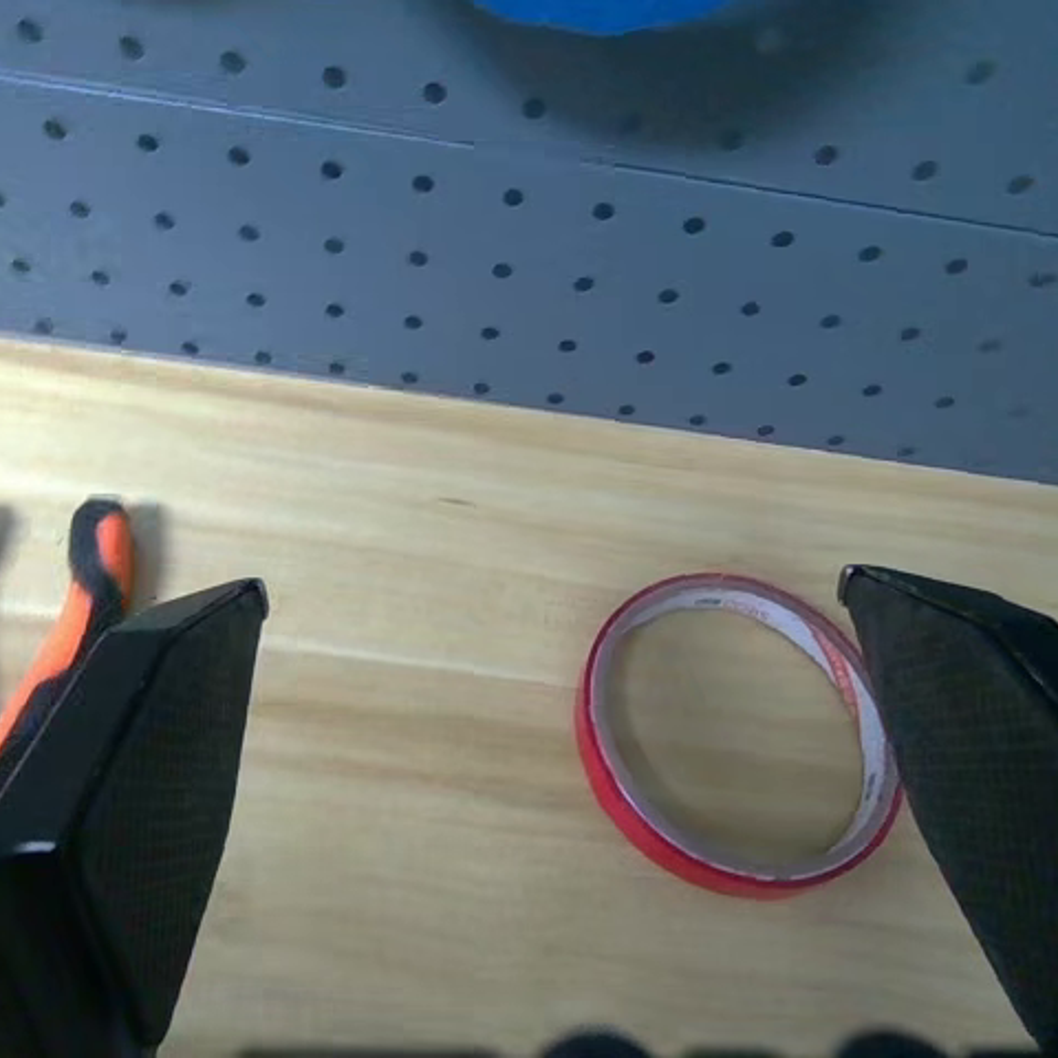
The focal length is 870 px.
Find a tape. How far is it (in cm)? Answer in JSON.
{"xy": [691, 858], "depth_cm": 20.4}
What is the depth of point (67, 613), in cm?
22.4
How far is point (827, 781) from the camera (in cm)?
22.8
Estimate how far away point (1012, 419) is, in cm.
27.6
